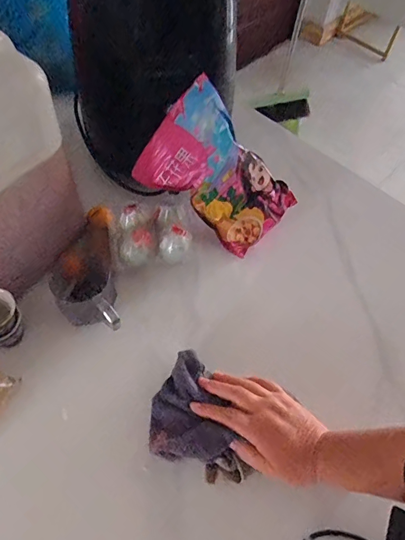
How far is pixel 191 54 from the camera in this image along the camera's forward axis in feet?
1.896

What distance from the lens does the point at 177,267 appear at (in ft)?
1.981

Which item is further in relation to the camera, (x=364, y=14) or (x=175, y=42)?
(x=364, y=14)

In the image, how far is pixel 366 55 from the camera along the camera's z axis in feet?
7.581

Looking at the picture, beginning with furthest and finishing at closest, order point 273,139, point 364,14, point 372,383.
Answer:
point 364,14 > point 273,139 > point 372,383

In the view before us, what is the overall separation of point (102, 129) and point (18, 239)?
24.9cm

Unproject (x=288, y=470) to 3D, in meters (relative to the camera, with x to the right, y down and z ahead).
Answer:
(0.093, 0.215, 0.442)

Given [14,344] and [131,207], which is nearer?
[14,344]

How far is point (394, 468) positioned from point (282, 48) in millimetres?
2175

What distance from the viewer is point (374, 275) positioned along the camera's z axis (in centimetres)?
70.1

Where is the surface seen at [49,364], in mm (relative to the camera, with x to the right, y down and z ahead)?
(-192, 119, 517)

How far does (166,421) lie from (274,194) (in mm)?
365

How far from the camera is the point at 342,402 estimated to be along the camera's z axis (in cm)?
55.0

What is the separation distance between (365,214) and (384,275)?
0.349 feet

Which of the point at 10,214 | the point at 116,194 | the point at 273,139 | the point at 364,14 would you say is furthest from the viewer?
the point at 364,14

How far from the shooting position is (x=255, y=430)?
18.13 inches

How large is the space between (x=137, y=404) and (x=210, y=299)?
181mm

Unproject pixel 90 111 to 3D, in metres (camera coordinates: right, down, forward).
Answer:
(-0.175, -0.248, 0.646)

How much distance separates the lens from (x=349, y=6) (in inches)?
86.51

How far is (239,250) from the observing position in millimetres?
633

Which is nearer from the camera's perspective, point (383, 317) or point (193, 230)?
point (193, 230)

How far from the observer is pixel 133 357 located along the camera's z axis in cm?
53.7

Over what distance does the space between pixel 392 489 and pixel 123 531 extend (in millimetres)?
283
